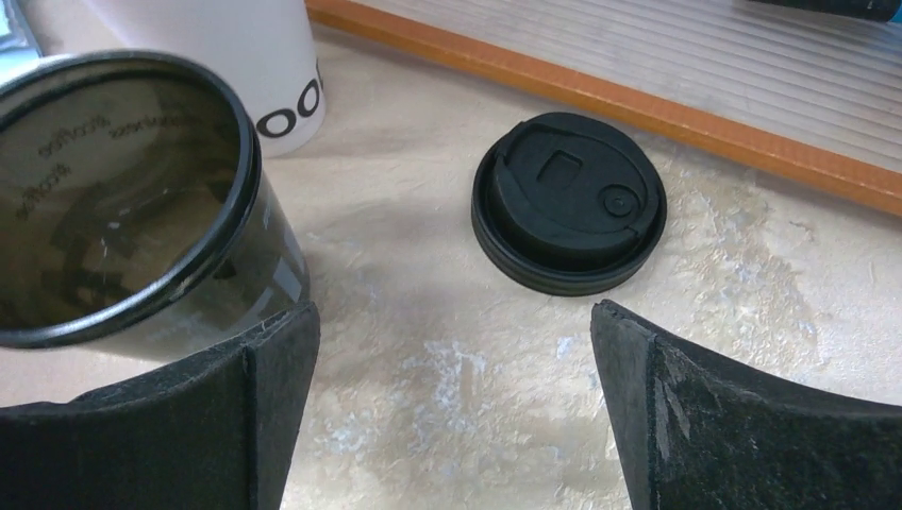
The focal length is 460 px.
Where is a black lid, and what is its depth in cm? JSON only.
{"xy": [568, 188], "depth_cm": 19.9}
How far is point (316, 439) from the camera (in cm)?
18.3
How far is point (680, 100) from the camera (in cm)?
25.2
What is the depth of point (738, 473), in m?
0.07
